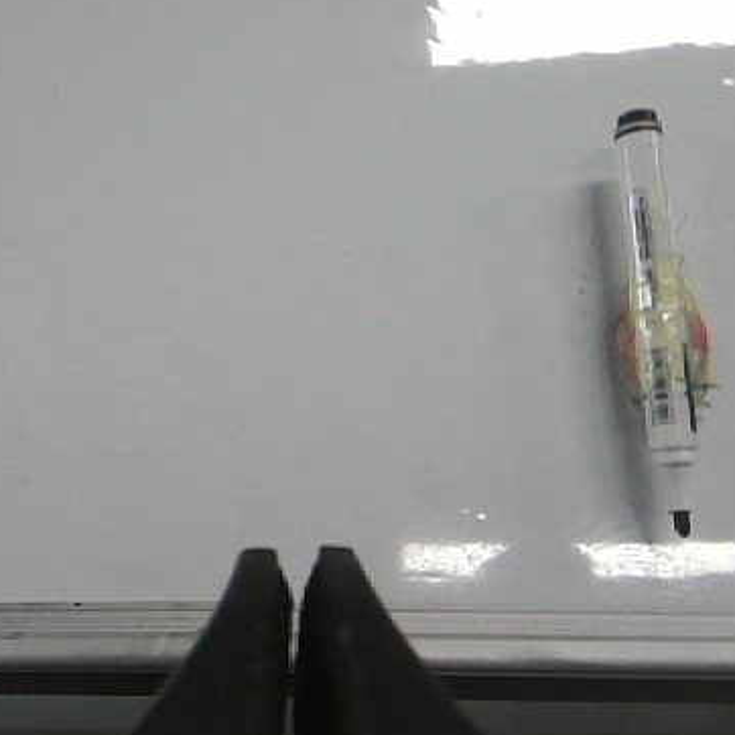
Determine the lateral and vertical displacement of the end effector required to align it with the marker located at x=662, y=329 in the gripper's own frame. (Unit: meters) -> 0.118 right, then 0.036 down
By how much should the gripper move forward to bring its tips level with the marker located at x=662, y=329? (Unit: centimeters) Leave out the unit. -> 19.5
